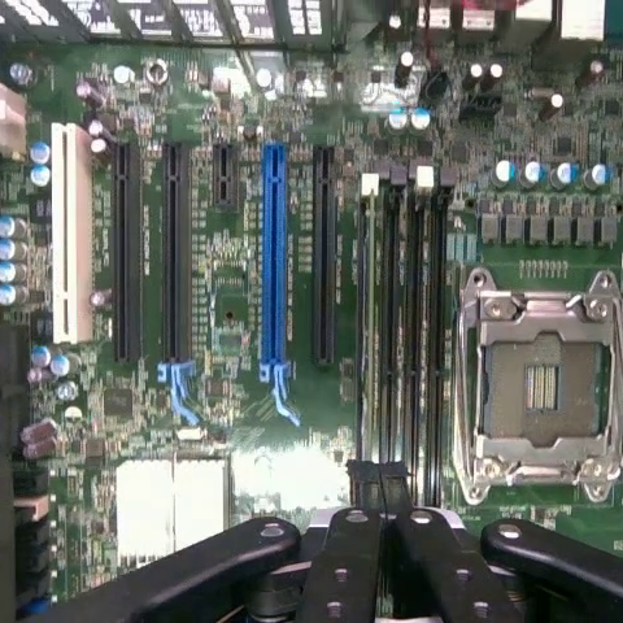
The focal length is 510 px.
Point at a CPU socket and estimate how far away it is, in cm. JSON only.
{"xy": [544, 412], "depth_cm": 22.4}
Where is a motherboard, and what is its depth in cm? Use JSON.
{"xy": [431, 256], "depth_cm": 21.9}
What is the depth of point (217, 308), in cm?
21.9
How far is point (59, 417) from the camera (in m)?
0.22
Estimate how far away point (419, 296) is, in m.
0.22
